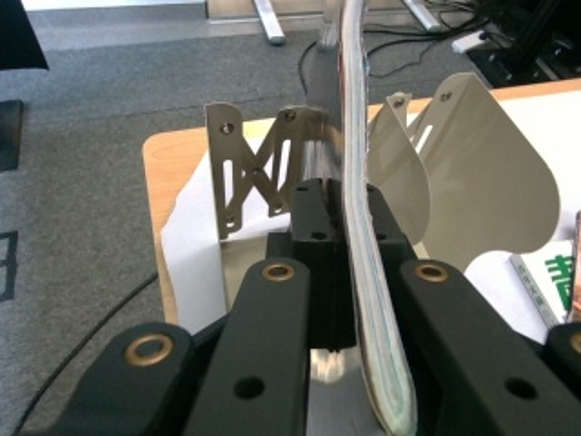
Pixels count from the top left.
In this image, the depth of the point at column 95, row 39 is roughly 1.569 metres.
Comparing the point at column 71, row 217 with the point at column 75, row 86, the object at greater depth is the point at column 75, row 86.
Between the point at column 19, row 229 and the point at column 0, row 353, the one lying at greater depth is the point at column 19, row 229.
The depth of the point at column 572, row 162 is 0.497 metres.
From the viewpoint of this photo, the point at column 565, row 149 is 0.509 metres away.
A string stretched from the point at column 19, row 229 to the point at column 565, row 149 would measure 1.256 metres.
